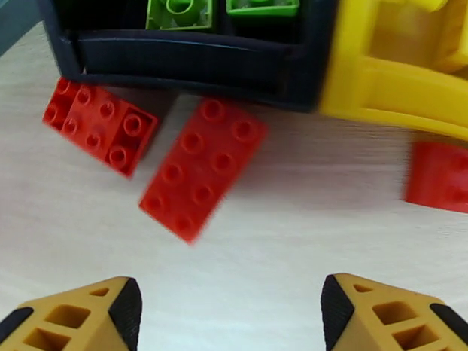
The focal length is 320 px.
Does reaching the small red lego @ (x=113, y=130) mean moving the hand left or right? From what I can see, left.
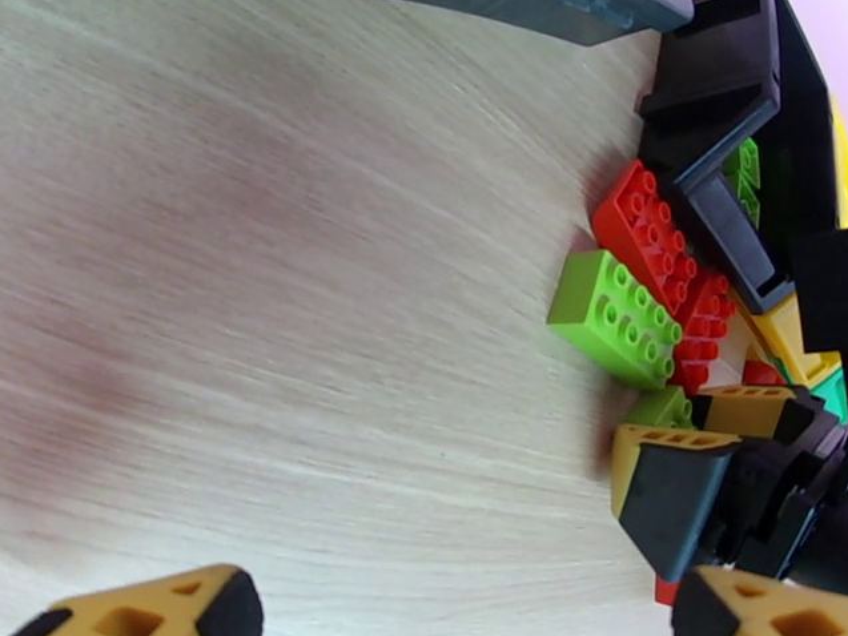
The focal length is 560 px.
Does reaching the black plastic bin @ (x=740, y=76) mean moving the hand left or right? From what I can see, right.
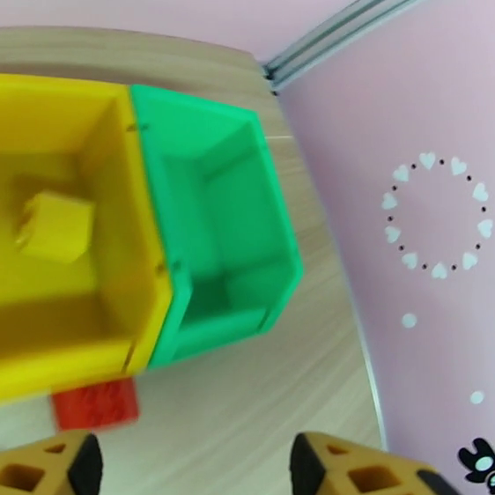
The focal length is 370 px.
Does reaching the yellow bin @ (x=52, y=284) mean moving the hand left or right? From what I can see, left.
